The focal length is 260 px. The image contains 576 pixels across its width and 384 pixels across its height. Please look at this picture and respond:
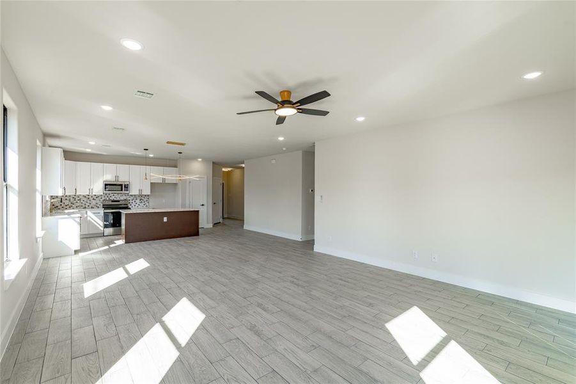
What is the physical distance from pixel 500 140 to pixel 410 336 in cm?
306

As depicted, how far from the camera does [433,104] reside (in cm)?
370

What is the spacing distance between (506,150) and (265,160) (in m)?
6.65

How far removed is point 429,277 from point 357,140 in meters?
2.92

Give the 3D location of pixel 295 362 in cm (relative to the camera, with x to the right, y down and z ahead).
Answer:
(6, 143, 215)

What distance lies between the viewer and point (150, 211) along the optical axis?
7395mm

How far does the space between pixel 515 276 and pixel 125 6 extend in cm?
527

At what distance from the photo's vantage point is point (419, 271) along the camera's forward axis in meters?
4.49

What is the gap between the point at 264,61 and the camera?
253cm

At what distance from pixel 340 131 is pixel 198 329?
426 cm

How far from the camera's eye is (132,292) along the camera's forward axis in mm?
3596

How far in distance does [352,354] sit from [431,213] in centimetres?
303

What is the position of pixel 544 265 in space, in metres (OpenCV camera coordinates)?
(3.35, 0.96, 3.34)

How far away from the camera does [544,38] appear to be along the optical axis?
217cm

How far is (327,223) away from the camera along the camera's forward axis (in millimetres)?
6102

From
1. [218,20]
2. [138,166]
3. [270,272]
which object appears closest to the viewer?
[218,20]

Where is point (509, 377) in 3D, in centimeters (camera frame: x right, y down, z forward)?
(174, 146, 201)

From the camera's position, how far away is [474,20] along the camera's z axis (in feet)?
6.40

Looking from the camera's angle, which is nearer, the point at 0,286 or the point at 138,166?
the point at 0,286

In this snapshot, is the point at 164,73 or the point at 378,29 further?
the point at 164,73

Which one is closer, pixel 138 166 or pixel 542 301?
pixel 542 301

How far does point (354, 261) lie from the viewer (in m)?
5.41

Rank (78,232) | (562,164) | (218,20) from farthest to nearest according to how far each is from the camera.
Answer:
(78,232), (562,164), (218,20)
